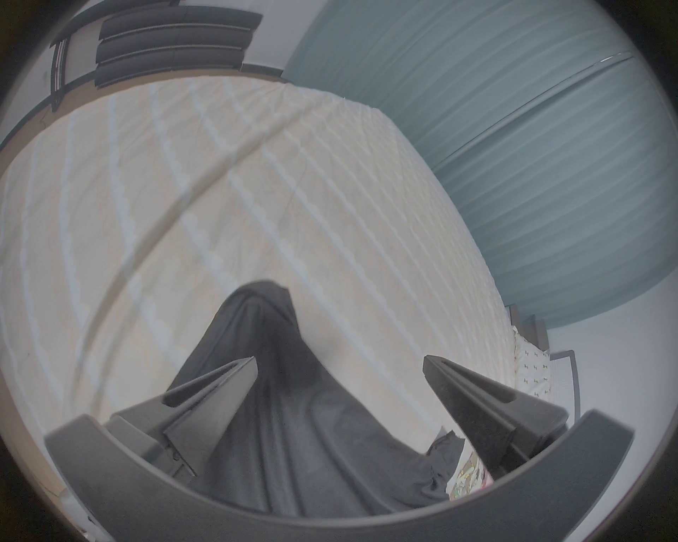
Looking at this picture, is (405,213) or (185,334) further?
(405,213)

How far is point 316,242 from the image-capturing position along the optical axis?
0.241 m

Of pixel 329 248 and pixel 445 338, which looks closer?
pixel 329 248

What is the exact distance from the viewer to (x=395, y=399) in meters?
0.227

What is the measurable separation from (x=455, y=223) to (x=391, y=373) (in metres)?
0.740

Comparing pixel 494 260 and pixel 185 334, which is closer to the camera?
pixel 185 334

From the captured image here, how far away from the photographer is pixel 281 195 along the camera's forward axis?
235mm

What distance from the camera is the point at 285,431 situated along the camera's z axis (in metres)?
0.135

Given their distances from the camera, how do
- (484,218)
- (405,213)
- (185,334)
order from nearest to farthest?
(185,334)
(405,213)
(484,218)

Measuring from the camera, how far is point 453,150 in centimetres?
91.3

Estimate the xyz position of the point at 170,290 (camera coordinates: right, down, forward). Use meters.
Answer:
(-0.149, 0.017, 0.129)

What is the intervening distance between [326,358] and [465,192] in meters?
1.347

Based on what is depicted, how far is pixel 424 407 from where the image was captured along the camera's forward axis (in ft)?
0.832

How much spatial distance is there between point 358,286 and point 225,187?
0.709ft

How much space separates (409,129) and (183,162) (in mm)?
1347

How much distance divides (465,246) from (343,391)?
779mm

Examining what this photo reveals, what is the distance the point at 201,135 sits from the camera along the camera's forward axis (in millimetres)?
187

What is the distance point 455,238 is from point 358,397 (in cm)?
67.5

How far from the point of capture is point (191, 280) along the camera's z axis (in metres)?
0.143

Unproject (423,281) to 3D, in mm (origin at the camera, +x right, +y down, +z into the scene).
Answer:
(180, 22, 367)

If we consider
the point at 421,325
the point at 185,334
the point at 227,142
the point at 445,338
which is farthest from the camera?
the point at 445,338

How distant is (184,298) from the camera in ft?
0.441

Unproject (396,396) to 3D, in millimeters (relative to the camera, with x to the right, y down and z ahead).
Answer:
(85, 183, 229)
